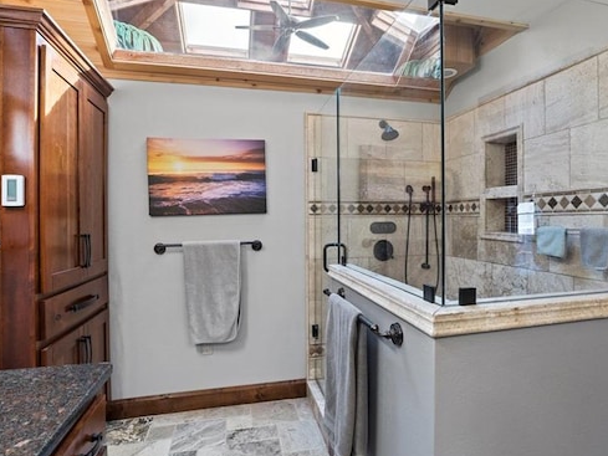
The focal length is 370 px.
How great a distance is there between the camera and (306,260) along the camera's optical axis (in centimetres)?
272

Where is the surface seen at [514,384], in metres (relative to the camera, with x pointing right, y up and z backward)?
(0.64, -0.47, -1.09)

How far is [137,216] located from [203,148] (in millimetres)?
619

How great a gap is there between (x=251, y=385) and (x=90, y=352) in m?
1.06

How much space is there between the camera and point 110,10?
214 cm

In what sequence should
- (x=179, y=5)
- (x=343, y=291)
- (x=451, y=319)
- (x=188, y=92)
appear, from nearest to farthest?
1. (x=451, y=319)
2. (x=343, y=291)
3. (x=179, y=5)
4. (x=188, y=92)

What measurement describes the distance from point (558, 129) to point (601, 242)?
626 mm

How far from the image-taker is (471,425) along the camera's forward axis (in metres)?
1.06

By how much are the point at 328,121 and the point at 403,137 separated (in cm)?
56

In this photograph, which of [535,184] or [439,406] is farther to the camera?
[535,184]

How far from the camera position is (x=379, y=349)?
4.71 feet

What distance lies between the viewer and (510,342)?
108 centimetres

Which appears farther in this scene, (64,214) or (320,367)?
(320,367)

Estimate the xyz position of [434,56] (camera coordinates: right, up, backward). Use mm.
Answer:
(561, 733, -1543)

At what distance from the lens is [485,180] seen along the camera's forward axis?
2.23 meters

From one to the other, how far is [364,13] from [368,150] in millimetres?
805

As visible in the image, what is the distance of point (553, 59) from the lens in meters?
1.82

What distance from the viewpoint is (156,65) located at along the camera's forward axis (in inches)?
93.4

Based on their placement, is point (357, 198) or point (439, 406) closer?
point (439, 406)

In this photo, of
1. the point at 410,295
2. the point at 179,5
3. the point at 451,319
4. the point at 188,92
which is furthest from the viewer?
the point at 188,92

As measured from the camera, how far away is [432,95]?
1.75 meters

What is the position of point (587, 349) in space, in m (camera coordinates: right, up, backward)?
(0.92, -0.40, -1.15)

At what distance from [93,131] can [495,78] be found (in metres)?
2.40
